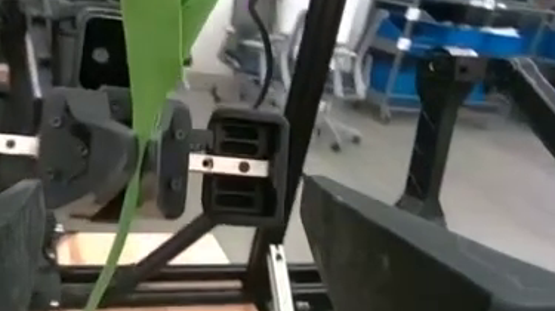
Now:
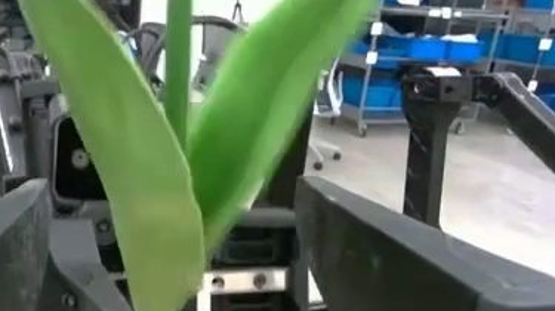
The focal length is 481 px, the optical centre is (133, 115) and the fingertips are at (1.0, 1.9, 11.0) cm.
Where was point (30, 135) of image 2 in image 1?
[56, 58]
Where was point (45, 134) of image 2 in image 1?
[70, 49]
